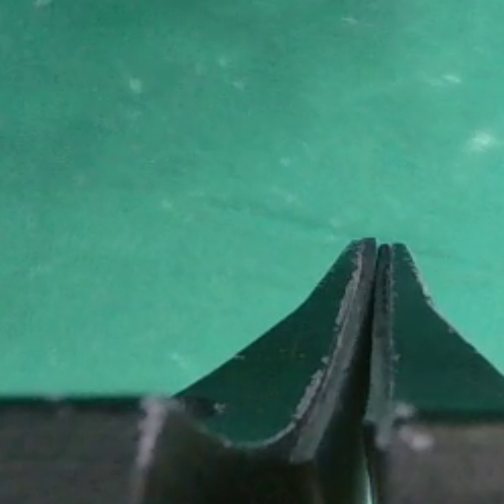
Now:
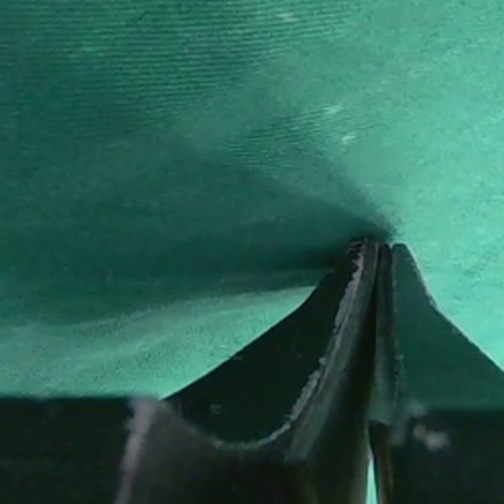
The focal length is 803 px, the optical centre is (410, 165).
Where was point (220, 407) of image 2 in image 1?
on the gripper
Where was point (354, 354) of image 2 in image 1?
on the gripper
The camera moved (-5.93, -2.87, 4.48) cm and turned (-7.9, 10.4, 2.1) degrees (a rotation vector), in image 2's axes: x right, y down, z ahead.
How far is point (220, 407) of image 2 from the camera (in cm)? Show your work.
Same point in image 1: it moves with the camera, so can't triangulate
Depth: about 7.4 cm
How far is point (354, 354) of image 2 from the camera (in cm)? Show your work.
Same point in image 1: it moves with the camera, so can't triangulate
Depth: about 9.1 cm
